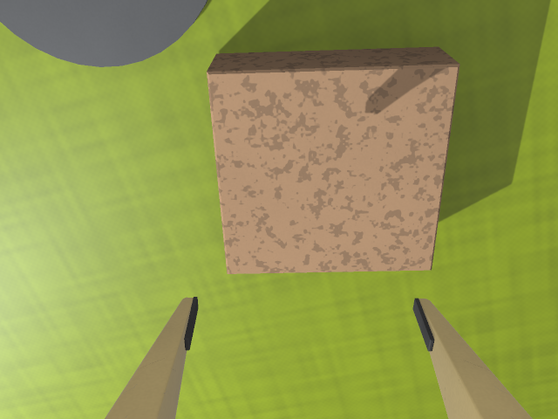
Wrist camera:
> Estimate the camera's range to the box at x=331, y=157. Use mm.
183 millimeters
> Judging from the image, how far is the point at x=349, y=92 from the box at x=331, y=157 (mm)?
24 millimeters
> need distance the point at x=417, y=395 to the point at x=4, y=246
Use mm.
226 millimeters
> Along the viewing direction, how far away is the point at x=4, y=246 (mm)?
238 millimeters
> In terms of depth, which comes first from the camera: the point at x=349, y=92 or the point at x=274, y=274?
the point at x=349, y=92
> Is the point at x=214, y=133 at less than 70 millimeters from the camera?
no
